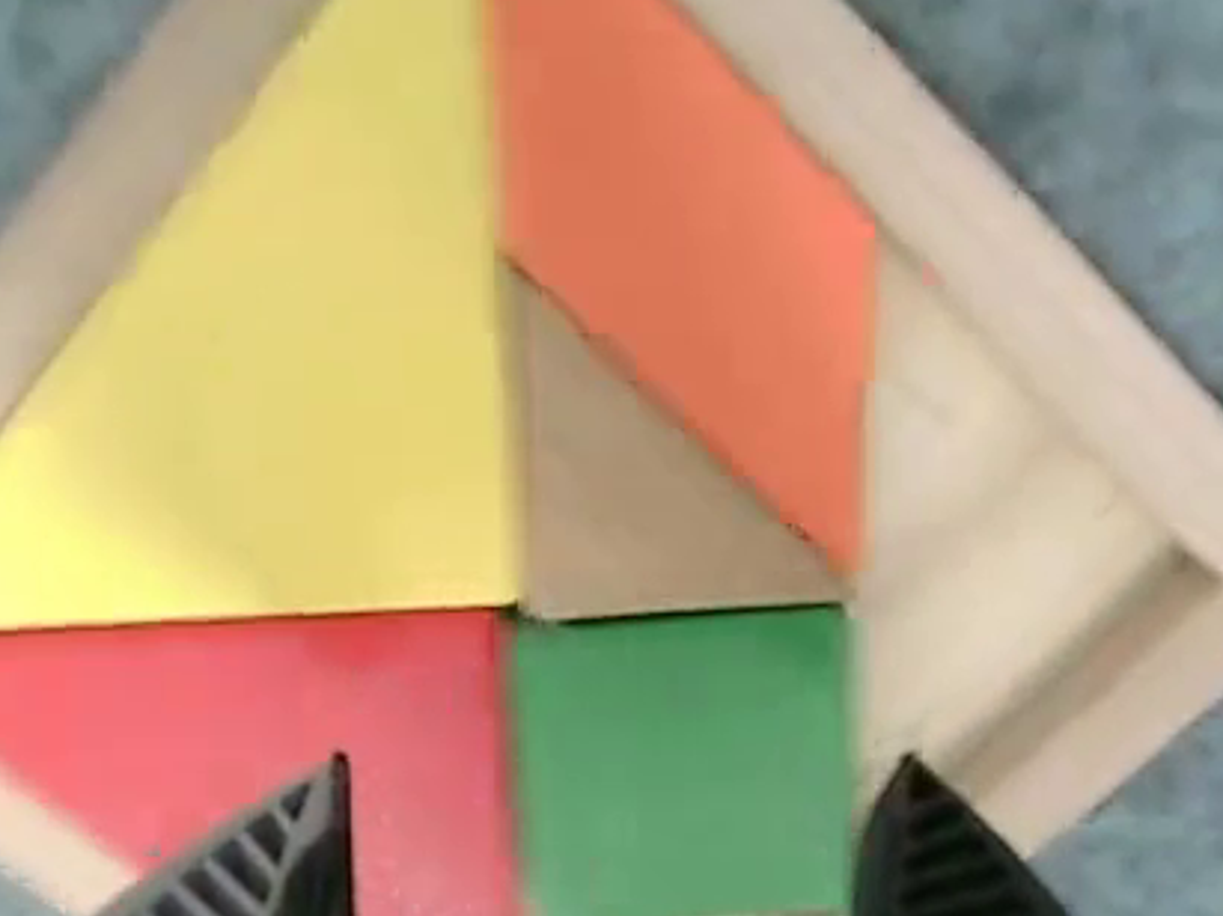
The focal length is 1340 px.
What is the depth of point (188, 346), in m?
0.14
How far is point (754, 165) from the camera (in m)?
0.13
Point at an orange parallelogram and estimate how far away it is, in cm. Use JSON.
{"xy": [688, 236], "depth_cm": 12.8}
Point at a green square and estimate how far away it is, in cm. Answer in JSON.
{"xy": [679, 768], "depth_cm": 14.8}
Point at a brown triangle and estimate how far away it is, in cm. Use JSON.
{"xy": [629, 486], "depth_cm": 13.7}
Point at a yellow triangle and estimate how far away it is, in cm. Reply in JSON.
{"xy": [290, 385], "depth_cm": 13.6}
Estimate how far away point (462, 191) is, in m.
0.13
